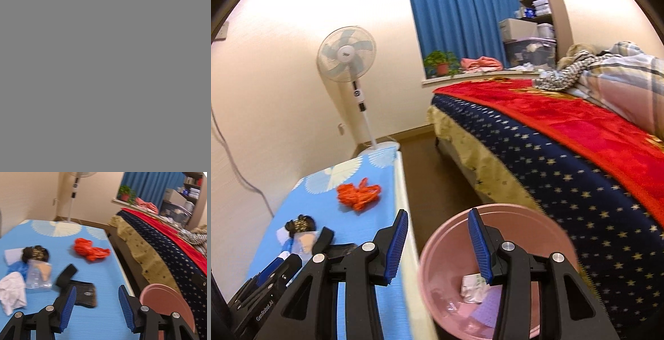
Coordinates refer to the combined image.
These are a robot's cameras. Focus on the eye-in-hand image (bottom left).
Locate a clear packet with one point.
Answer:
(38, 276)

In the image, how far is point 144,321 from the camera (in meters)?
0.064

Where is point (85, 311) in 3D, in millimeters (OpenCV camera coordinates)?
(-37, 113, 203)

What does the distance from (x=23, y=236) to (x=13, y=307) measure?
308 millimetres

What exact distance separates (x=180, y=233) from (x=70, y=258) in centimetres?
97.4

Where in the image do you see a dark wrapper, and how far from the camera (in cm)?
(36, 254), 25.3 cm

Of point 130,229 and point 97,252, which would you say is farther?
point 130,229

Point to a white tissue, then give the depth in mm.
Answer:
(10, 291), 147 mm

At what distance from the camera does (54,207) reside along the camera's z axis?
1175mm

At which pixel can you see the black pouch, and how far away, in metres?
[86,294], 0.234 metres

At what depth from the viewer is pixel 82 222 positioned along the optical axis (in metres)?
1.513

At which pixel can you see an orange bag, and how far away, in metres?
(90,250), 0.343 metres

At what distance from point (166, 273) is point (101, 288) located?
333mm

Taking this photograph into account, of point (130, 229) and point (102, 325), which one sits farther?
point (130, 229)

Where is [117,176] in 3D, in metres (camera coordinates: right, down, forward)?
(0.205, -1.113, 1.252)

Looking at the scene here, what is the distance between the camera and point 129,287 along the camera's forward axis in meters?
0.293

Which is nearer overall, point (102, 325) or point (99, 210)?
point (102, 325)

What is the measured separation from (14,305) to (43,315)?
156 mm

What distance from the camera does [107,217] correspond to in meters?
1.598

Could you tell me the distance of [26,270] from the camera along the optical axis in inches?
8.44

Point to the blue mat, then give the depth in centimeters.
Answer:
[94,339], 15.5 centimeters

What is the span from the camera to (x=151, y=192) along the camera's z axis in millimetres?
1991

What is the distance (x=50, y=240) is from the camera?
1.280ft
